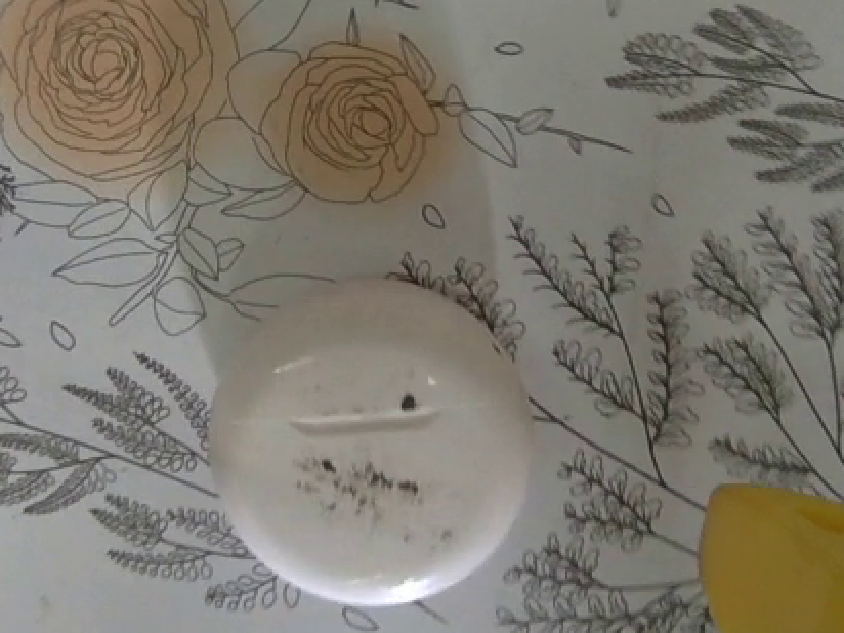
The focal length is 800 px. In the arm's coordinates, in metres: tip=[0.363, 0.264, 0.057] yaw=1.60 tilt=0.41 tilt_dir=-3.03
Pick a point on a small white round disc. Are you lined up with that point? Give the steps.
Small white round disc: at (371, 443)
Where the gripper would land: (349, 469)
Gap right in the image ≈ 0.003 m
Gap up in the image ≈ 0.003 m
Image right, in the arm's axes = (cos(yaw), sin(yaw)) = (cos(1.60), sin(1.60)) = (-0.029, 1.000)
Image up, in the arm's axes = (-sin(yaw), cos(yaw)) = (-1.000, -0.029)
Move = gap right × image right + gap up × image up = 0.003 × (-0.029, 1.000) + 0.003 × (-1.000, -0.029) = (-0.003, 0.003) m
Target = tip + move = (0.363, 0.264) + (-0.003, 0.003) = (0.360, 0.267) m
Length of the move = √((-0.003)² + 0.003²) = 0.004 m
Lined up (within 0.02 m)? 0.004 < 0.02, so yes
